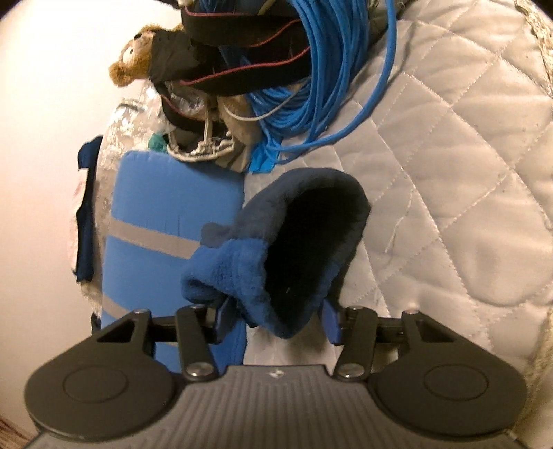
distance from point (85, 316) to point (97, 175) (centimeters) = 62.9
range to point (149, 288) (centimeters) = 55.2
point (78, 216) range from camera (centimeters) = 59.6
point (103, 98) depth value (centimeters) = 75.2
